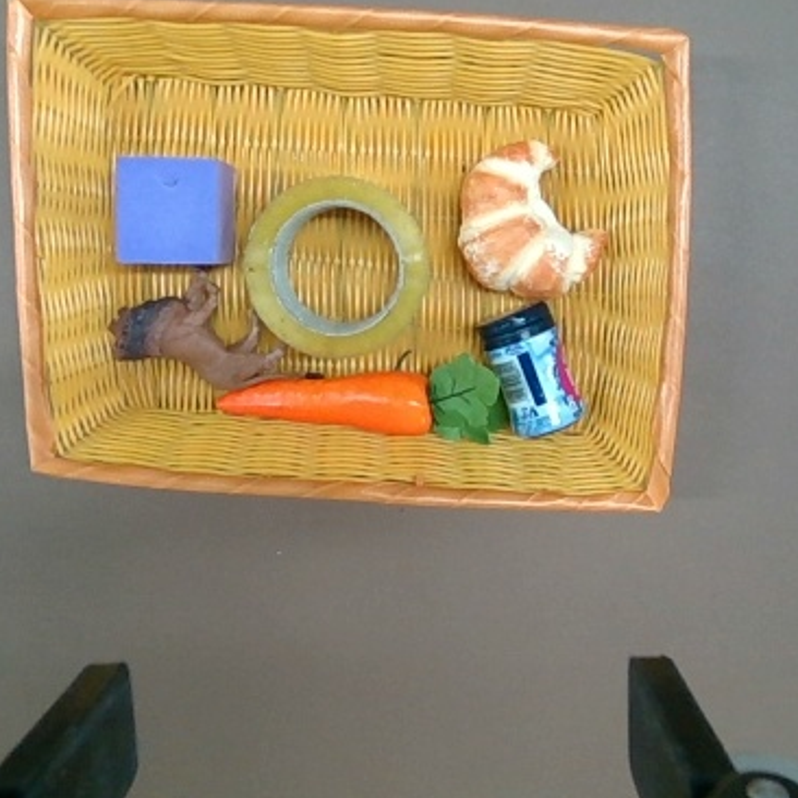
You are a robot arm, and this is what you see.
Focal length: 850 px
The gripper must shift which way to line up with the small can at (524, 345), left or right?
Right.
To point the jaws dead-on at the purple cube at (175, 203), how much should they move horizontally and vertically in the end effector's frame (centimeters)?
Go 14.0cm left and 11.5cm up.
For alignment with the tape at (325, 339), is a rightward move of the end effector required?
no
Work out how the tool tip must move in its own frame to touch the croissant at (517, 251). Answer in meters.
Shift 0.062m right, 0.087m up and 0.364m forward.
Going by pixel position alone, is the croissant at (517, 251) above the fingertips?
Yes.
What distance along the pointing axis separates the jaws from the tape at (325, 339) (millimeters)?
Still 368mm.
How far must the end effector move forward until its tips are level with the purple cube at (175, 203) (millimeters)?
That'd be 347mm.
